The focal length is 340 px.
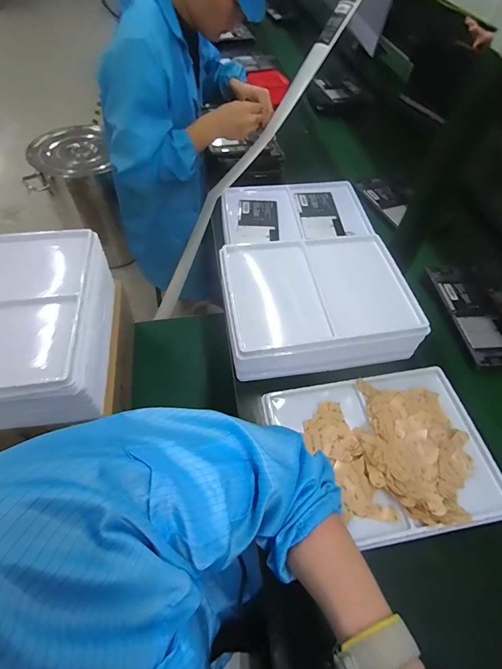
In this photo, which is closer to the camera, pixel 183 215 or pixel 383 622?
pixel 383 622

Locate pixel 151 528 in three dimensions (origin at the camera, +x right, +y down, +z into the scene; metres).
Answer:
(-0.061, 0.119, 0.211)

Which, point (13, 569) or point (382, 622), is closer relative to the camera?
point (13, 569)

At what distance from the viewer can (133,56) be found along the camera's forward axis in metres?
0.70

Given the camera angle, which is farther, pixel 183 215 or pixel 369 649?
pixel 183 215

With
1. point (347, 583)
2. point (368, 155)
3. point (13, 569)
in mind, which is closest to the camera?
point (13, 569)

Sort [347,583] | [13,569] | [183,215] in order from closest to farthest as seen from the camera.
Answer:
[13,569], [347,583], [183,215]

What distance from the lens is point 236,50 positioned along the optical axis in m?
1.63

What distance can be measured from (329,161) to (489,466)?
1.23 meters

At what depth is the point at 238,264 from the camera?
65.5 cm

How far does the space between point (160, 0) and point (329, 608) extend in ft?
3.33

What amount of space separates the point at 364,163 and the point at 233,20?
0.78 m

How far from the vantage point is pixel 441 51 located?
123.0cm

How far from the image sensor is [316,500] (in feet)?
1.04

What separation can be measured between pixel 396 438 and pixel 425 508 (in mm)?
99

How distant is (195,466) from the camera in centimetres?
25.9

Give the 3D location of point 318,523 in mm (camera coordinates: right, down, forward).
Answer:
(61, 171, 311)

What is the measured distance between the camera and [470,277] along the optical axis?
0.76 meters

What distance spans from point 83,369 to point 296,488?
15.36 inches

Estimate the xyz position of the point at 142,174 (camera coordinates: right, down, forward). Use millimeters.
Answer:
(-265, -391, 843)

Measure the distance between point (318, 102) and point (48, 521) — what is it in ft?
4.74

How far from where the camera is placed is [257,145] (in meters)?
0.85

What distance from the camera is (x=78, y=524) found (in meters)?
0.17
